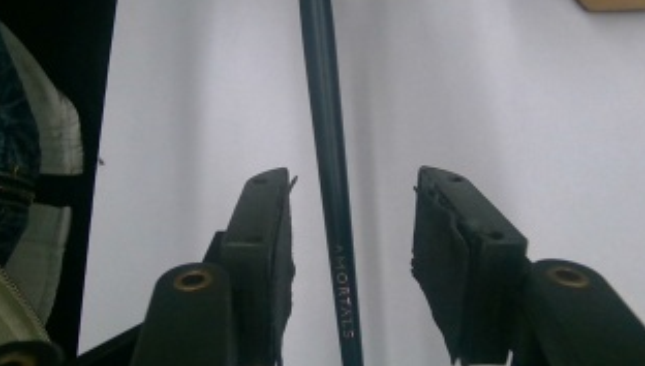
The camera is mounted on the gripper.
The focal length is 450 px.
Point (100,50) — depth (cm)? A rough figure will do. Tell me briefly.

Relative to the camera, point (100,50) sits at a depth of 32 centimetres.

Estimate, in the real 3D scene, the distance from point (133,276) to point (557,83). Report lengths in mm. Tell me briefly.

The actual distance between point (133,276) and point (557,83) is close to 224 millimetres.

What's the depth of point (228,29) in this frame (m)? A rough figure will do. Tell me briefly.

Point (228,29) is at a depth of 0.22 metres.

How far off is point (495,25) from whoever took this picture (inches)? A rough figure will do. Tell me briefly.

The distance from the camera to point (495,25) is 9 inches.

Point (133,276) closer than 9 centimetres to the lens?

no

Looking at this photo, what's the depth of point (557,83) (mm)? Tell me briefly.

From the lens, point (557,83) is about 233 millimetres away.

